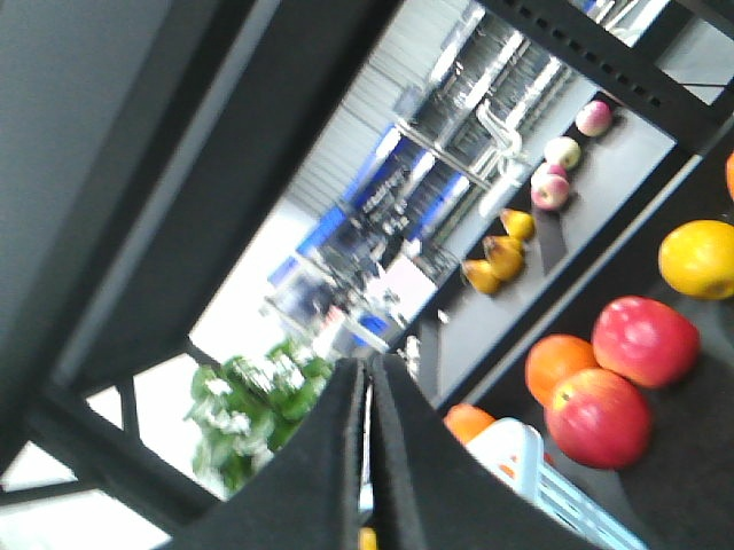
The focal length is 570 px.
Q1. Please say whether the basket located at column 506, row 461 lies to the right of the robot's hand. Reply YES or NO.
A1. YES

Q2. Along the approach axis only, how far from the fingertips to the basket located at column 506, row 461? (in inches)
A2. 11.6 in

